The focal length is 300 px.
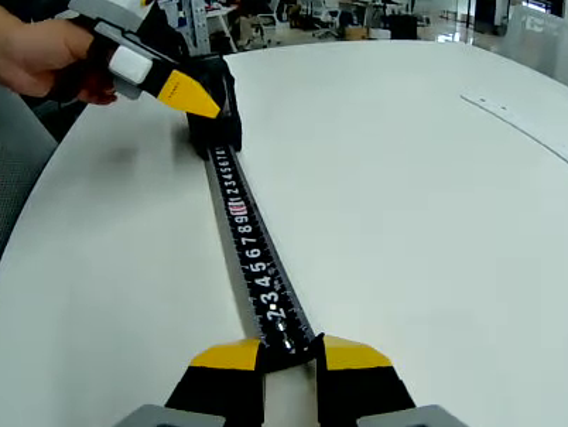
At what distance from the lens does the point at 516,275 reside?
14.6 cm

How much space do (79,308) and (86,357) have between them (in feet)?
0.117

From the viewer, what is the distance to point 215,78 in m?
0.228

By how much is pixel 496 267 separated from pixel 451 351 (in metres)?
0.069

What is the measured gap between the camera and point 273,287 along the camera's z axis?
13.9 centimetres

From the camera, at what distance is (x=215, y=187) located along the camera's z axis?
0.758ft

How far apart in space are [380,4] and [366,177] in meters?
5.179

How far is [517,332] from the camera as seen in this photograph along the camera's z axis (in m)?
0.118

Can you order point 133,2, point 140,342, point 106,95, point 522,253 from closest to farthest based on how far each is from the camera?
point 140,342 → point 522,253 → point 133,2 → point 106,95

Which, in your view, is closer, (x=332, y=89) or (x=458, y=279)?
(x=458, y=279)

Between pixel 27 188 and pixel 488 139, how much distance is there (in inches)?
21.43

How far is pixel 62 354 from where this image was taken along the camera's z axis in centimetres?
12.4

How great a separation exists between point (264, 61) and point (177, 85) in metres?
0.391

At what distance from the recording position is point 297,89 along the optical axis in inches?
15.44

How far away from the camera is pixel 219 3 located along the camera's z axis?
3.625 meters

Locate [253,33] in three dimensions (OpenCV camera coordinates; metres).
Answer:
(-0.456, -2.697, 3.906)

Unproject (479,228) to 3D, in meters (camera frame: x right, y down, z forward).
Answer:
(0.137, 0.012, 0.178)

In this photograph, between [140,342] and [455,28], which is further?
[455,28]

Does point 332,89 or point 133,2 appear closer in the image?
point 133,2

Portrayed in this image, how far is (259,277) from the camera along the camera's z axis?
144mm

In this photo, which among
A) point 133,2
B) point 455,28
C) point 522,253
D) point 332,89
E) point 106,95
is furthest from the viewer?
point 455,28

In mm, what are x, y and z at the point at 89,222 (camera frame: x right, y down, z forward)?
(-158, 10, 208)

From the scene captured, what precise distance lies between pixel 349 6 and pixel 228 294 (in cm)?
521.9
